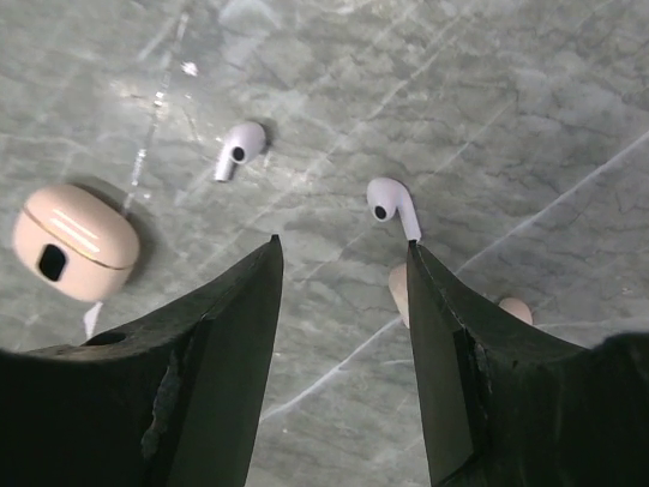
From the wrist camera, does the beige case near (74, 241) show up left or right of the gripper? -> left
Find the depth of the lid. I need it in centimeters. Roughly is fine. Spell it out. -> twenty centimetres
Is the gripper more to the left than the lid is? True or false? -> false
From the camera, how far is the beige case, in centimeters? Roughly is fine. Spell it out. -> twenty centimetres
